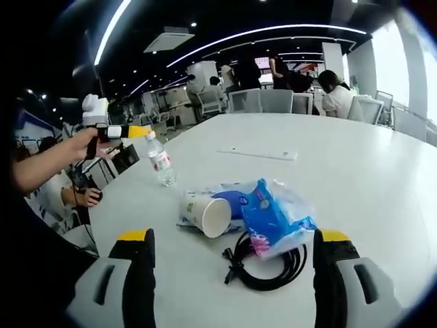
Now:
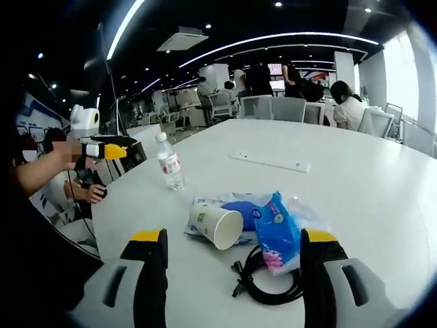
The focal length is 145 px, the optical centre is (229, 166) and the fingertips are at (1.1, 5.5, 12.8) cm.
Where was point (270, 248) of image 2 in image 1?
[257, 232]
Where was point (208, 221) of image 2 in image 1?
[196, 210]
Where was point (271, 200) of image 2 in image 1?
[257, 187]
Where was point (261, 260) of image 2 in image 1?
[250, 246]
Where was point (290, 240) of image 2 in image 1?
[275, 223]
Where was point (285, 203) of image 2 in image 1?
[269, 188]
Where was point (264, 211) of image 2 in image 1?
[251, 198]
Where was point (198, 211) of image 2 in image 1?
[187, 202]
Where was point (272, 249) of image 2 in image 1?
[259, 233]
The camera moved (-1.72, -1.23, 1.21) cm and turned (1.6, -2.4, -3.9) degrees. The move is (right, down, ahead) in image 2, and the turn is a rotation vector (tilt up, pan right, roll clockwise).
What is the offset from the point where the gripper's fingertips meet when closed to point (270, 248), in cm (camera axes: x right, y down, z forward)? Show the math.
Match in image 1: (257, 232)
Lens distortion: too large to triangulate
Estimated depth ≈ 18.0 cm
Right of the camera ≈ 6.0 cm
Down from the camera ≈ 11.9 cm
Offset = (right, down, depth) − fingertips = (6.0, 11.9, 18.0) − (1.1, 5.5, 12.8) = (4.9, 6.4, 5.2) cm
Between the fingers? no
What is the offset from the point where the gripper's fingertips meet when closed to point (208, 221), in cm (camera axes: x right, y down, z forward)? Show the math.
Match in image 1: (196, 210)
Lens distortion: small
With the camera's turn undone = (196, 210) rotated by (-1.6, 2.4, 3.9) degrees = (199, 212)
Disparity in x = 199 − 208 = -9 px, too small to triangulate
Estimated depth ≈ 22.0 cm
Right of the camera ≈ -3.4 cm
Down from the camera ≈ 8.8 cm
Offset = (right, down, depth) − fingertips = (-3.4, 8.8, 22.0) − (1.1, 5.5, 12.8) = (-4.5, 3.3, 9.2) cm
Between the fingers? no
